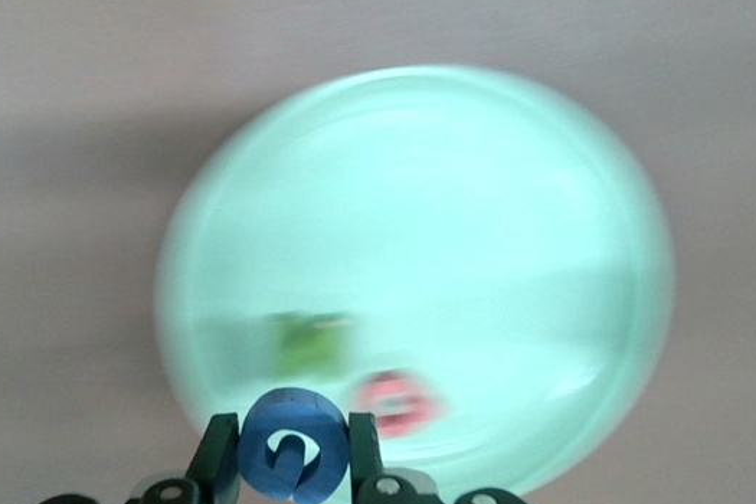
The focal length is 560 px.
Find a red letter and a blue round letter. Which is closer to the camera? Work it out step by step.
Red letter: pixel (395, 402), depth ≈ 25.7 cm
Blue round letter: pixel (291, 447), depth ≈ 15.1 cm
Compare the depths: 15.1 < 25.7
Answer: blue round letter
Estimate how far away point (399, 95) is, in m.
0.215
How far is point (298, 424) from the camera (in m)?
0.148
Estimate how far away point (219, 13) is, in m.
0.220
